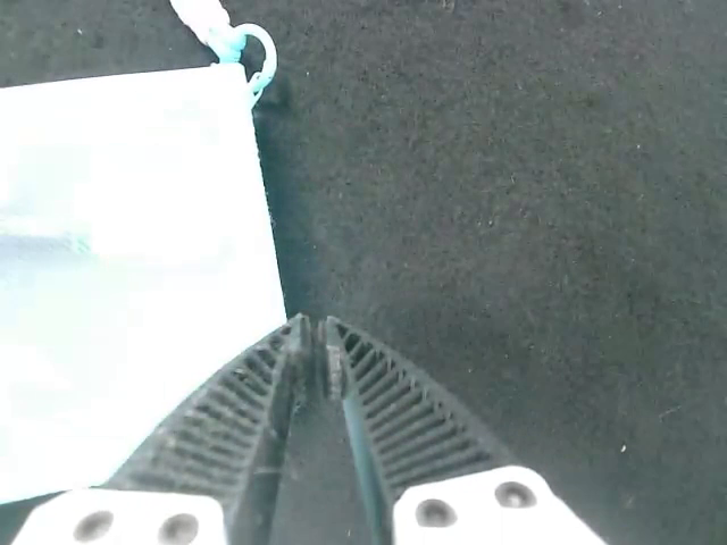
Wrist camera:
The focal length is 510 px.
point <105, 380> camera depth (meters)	0.183
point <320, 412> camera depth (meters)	0.190
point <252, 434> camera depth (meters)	0.092
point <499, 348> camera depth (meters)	0.193
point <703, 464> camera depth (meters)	0.198
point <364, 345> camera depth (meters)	0.118
